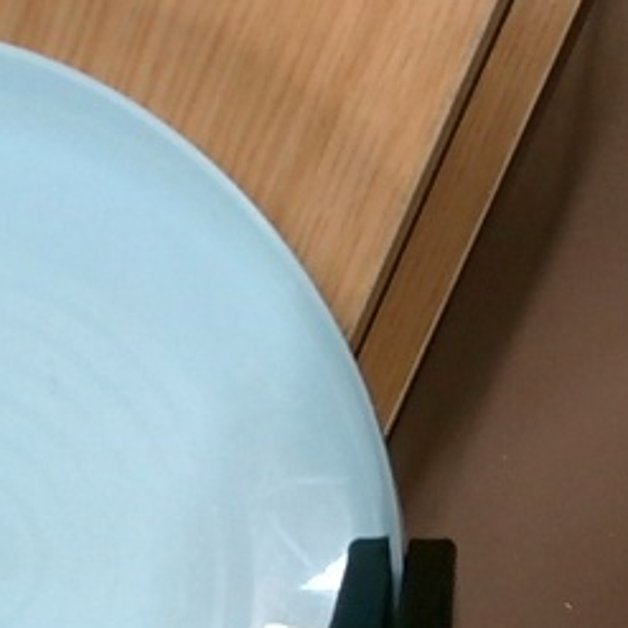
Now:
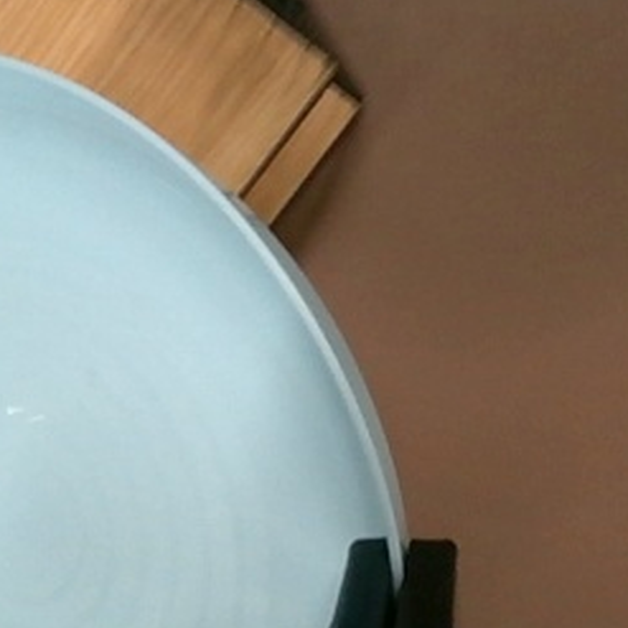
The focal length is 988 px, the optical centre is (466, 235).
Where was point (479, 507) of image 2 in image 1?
out of view
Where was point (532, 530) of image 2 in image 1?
out of view
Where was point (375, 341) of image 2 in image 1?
out of view
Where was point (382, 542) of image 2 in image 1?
on the gripper
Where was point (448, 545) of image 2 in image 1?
on the gripper
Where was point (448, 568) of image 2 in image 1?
on the gripper
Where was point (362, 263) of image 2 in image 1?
out of view
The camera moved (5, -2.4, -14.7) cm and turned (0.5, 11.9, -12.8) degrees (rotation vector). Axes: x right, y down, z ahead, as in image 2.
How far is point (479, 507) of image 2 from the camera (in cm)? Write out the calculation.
Same point in image 1: out of view, so can't triangulate
Depth by eye: about 48.3 cm
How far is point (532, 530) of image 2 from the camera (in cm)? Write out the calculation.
Same point in image 1: out of view, so can't triangulate
Depth by eye: about 48.6 cm
